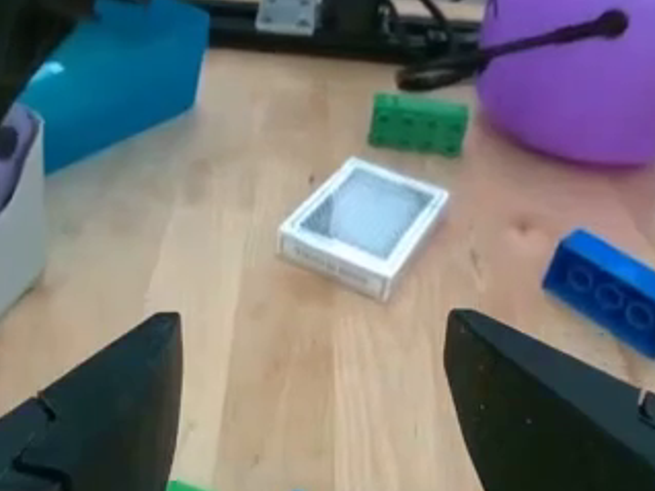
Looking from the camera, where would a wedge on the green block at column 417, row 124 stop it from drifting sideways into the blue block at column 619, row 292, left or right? right
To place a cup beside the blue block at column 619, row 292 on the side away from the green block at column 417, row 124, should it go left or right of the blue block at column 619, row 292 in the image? right
